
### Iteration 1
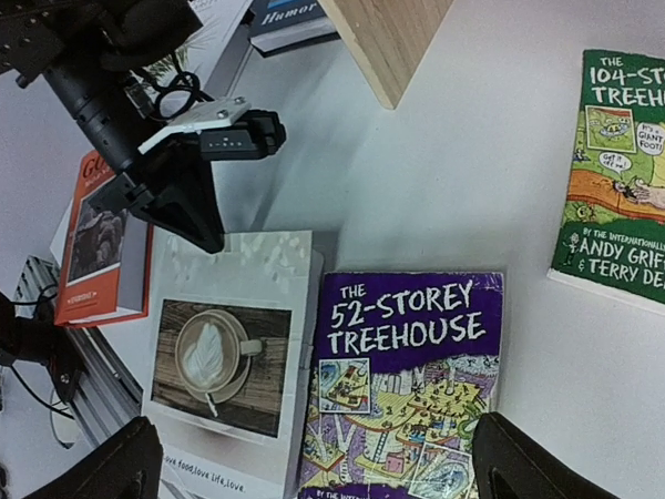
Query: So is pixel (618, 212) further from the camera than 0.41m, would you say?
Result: nope
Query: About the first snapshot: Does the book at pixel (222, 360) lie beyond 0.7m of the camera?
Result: nope
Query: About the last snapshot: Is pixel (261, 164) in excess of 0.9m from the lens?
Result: nope

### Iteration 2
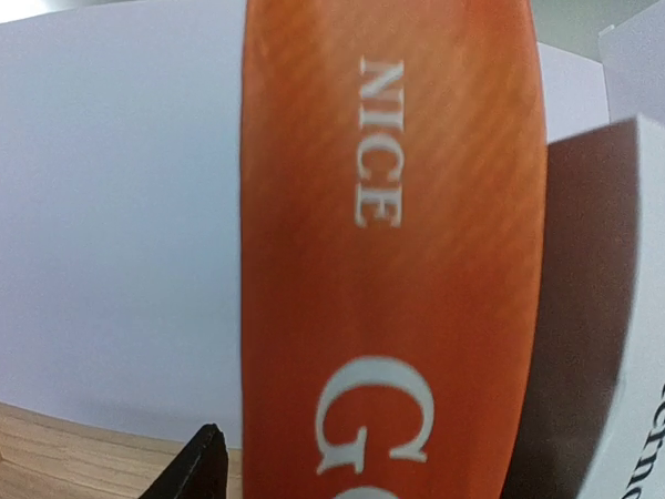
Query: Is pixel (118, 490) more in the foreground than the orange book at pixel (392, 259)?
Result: nope
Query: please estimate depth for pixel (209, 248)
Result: ~0.383m
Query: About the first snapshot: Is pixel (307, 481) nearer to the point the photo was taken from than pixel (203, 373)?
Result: yep
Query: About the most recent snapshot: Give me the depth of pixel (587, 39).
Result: ~0.481m

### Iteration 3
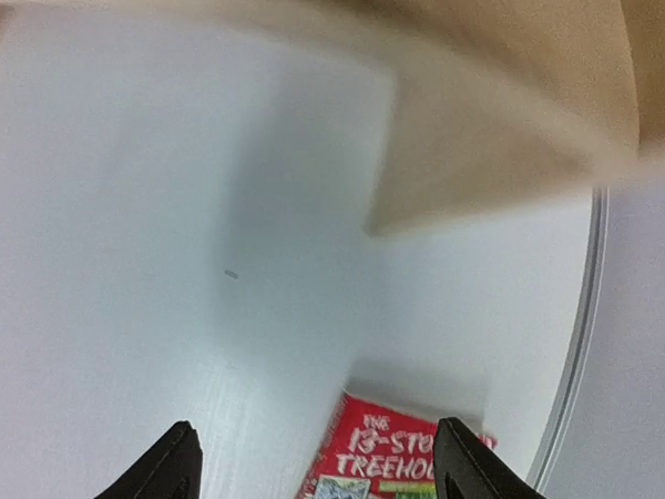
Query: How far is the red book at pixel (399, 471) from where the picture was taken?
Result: ~0.242m
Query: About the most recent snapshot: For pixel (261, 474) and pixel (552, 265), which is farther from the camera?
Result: pixel (552, 265)
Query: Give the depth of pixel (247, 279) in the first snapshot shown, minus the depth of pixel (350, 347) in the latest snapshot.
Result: 0.038m
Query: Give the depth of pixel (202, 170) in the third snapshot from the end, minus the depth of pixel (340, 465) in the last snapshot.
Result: 0.040m
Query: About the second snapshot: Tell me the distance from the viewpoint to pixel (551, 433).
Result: ~0.062m
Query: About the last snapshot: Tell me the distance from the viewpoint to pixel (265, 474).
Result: ~0.241m
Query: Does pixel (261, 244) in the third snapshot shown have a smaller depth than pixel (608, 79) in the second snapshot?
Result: yep
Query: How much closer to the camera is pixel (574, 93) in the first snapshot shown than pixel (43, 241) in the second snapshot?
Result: 0.098m
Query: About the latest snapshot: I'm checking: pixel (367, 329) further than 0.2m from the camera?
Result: yep
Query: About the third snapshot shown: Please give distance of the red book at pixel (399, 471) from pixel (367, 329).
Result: ~0.109m
